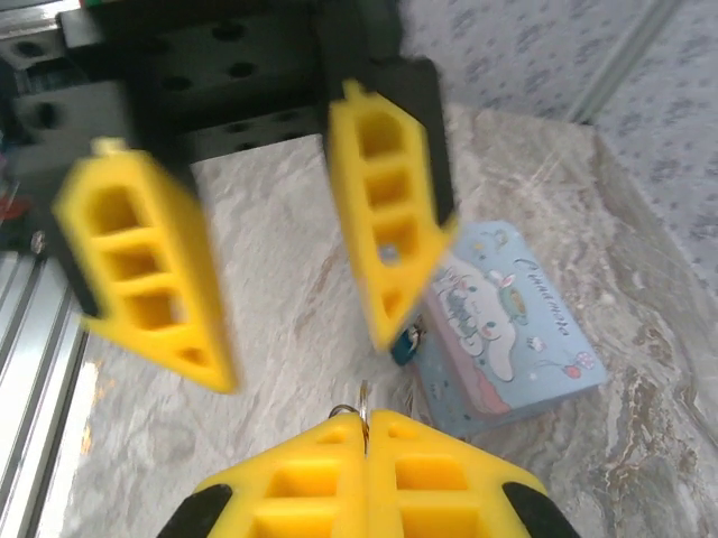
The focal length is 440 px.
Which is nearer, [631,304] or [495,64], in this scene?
[631,304]

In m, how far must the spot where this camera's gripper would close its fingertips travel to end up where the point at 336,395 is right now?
0.28

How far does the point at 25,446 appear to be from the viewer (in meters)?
0.29

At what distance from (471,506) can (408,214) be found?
6.9cm

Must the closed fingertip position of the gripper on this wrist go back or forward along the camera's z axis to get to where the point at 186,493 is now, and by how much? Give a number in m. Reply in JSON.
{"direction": "forward", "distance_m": 0.204}

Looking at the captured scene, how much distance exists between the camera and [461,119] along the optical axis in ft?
2.20

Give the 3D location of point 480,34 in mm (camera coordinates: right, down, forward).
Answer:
(184, -361, 669)

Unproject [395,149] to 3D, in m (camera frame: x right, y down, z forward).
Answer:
(0.009, -0.030, 0.110)

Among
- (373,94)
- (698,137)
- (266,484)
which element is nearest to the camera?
(266,484)

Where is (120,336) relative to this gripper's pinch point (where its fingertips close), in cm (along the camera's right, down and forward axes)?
(-6.0, -1.9, 1.4)

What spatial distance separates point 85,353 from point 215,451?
128 millimetres

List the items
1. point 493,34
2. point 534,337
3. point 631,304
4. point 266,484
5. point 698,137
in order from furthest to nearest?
point 493,34 → point 698,137 → point 631,304 → point 534,337 → point 266,484

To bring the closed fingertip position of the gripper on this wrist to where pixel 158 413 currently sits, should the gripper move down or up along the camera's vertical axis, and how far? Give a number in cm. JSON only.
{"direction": "down", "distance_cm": 7.2}

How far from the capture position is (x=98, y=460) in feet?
0.97

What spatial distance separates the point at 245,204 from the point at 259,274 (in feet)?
0.30

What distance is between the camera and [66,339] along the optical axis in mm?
339

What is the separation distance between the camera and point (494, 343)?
34.2cm

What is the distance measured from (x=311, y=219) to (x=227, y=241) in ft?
0.31

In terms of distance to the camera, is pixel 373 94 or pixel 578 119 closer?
pixel 373 94

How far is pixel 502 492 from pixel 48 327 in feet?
1.27

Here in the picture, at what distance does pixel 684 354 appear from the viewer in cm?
48.8

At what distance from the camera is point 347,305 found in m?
0.42

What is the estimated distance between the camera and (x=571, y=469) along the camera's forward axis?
37.5cm

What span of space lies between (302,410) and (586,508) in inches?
9.74

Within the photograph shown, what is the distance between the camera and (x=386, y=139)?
4.32 inches

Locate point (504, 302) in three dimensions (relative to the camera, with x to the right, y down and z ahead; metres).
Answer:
(0.121, 0.028, 0.370)

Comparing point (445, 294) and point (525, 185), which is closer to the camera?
point (445, 294)
